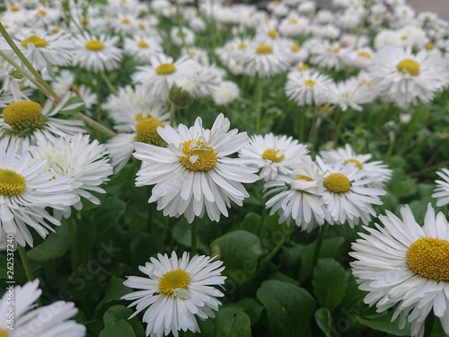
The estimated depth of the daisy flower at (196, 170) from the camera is 21.7 cm.
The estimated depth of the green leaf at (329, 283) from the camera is 26.0 cm.
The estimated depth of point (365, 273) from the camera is 20.7 cm.
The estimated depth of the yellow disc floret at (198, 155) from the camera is 21.7 cm.
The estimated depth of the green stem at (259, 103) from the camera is 38.1 cm.
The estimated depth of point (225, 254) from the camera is 25.0 cm.
